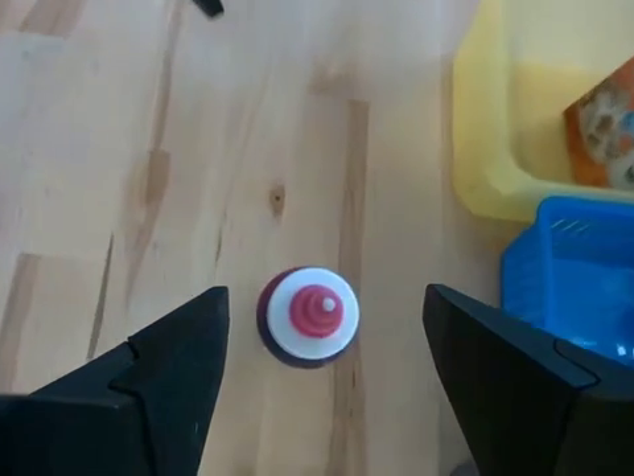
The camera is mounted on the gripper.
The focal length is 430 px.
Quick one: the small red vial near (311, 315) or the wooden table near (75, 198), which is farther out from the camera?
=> It's the wooden table.
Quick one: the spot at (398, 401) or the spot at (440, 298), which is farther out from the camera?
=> It's the spot at (398, 401).
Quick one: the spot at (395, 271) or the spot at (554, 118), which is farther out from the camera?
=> It's the spot at (554, 118).
